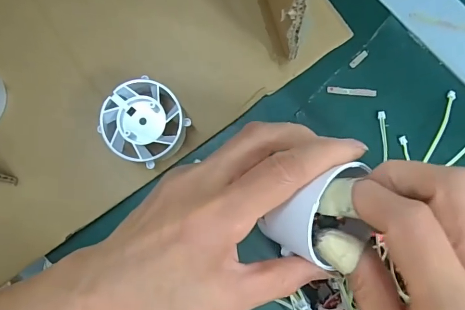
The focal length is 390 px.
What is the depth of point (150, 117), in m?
0.226
